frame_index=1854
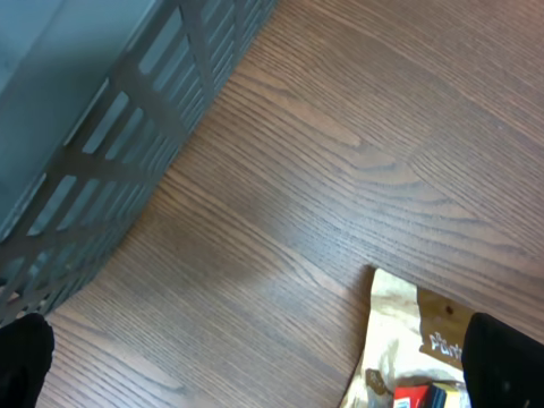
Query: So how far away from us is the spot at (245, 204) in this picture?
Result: About 0.343 metres from the camera.
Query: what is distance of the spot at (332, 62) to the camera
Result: 0.350 metres.
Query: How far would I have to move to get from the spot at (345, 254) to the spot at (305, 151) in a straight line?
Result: Straight line: 0.103 metres.
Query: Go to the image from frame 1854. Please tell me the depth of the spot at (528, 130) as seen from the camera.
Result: It's 0.362 metres away.
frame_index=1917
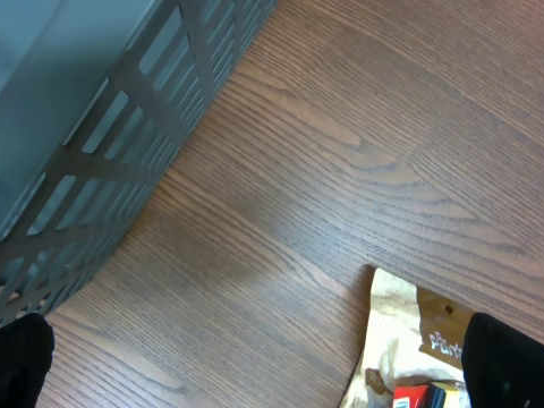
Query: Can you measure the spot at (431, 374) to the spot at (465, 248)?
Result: ~0.119 metres
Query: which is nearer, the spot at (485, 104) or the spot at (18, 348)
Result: The spot at (18, 348).
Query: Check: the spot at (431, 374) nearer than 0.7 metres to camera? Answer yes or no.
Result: yes
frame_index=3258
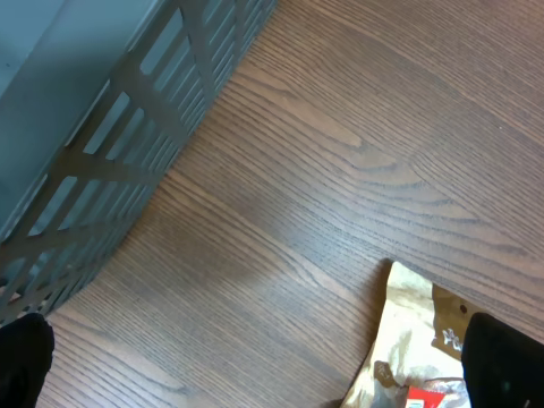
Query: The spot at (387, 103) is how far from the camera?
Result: 0.351 metres.
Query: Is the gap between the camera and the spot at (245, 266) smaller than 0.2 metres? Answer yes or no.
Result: no
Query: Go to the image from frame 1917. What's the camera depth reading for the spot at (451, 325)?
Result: Looks like 0.331 metres.
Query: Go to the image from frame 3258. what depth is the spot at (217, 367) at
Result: 0.337 metres, roughly.
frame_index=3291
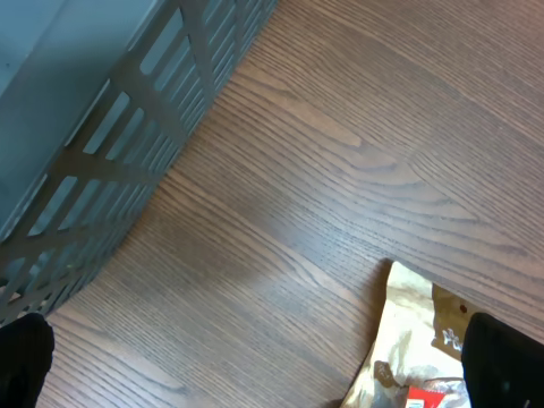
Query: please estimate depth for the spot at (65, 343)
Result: It's about 0.331 metres away.
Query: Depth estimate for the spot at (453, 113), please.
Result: Around 0.353 metres.
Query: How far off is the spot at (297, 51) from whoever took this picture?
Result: The camera is 0.348 metres from the spot at (297, 51).
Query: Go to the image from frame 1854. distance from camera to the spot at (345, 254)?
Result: Roughly 0.348 metres from the viewpoint.
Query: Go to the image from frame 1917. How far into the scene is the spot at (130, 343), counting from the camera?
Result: The spot at (130, 343) sits about 0.336 metres away.
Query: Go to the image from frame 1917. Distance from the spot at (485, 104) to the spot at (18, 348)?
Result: 0.403 metres
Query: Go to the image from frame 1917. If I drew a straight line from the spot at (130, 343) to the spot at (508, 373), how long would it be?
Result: Just about 0.327 metres.
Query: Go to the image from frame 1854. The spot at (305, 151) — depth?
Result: That's 0.347 metres.
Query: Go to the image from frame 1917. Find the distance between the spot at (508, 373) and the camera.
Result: Estimated at 0.082 metres.
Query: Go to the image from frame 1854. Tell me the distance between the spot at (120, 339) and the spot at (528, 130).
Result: Around 0.434 metres.
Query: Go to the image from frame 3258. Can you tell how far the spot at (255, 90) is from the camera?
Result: I'd estimate 0.345 metres.
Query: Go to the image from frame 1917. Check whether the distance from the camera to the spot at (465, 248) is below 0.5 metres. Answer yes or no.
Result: yes
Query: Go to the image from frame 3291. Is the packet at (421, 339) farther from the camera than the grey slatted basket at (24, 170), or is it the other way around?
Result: That would be the packet.
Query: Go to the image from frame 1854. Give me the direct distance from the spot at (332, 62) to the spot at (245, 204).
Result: Looks like 0.157 metres.
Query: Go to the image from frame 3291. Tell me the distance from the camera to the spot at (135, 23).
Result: Roughly 0.103 metres.
